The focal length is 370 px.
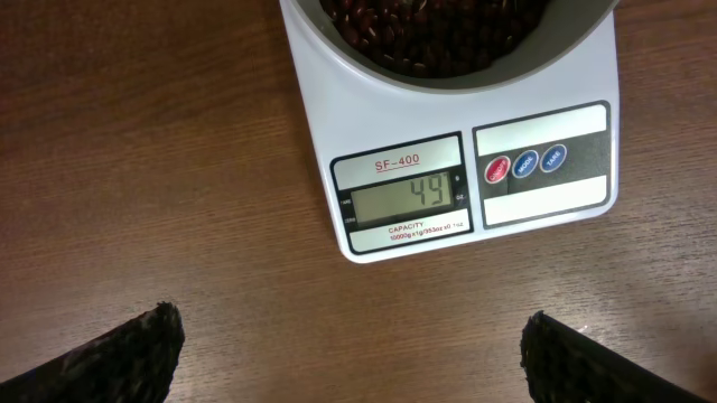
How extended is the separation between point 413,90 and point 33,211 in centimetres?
24.0

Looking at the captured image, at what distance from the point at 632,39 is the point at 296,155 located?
0.632 ft

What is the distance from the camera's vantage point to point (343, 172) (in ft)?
0.62

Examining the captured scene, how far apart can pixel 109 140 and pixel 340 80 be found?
5.60 inches

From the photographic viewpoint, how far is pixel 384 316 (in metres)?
0.23

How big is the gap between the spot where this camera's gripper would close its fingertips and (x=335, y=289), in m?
0.13

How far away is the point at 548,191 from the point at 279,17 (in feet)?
0.56

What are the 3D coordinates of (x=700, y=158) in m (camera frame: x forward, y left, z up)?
(0.203, -0.192, 0.025)

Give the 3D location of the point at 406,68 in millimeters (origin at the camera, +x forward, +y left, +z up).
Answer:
(186, -24, 69)

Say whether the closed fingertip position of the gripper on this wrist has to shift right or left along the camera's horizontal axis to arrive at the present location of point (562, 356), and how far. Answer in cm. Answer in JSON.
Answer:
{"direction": "right", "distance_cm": 4.7}

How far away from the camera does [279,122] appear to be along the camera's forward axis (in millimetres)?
206

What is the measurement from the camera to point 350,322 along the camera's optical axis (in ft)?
0.74

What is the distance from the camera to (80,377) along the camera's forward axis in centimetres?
6.1

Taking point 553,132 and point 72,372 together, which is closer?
point 72,372

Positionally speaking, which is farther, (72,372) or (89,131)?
(89,131)

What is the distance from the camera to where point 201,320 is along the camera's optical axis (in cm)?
22.9

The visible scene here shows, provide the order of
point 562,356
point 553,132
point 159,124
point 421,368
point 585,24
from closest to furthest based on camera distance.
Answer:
point 562,356, point 585,24, point 553,132, point 159,124, point 421,368

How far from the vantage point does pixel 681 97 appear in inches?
7.78

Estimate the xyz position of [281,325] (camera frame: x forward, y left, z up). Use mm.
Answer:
(228, 49, -77)

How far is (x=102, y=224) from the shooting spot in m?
0.22

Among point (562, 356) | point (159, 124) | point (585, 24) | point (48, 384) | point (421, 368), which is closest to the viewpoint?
point (48, 384)

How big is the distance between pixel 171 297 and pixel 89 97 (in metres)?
0.13

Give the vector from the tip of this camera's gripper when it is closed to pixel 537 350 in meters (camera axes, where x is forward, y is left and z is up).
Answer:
(-0.003, -0.046, -0.004)

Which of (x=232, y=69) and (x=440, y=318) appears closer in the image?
(x=232, y=69)

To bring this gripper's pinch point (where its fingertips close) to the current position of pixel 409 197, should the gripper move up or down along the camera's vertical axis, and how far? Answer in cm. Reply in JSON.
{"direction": "up", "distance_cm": 3.6}

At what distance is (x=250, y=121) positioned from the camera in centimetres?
20.6

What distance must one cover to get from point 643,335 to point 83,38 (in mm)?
374
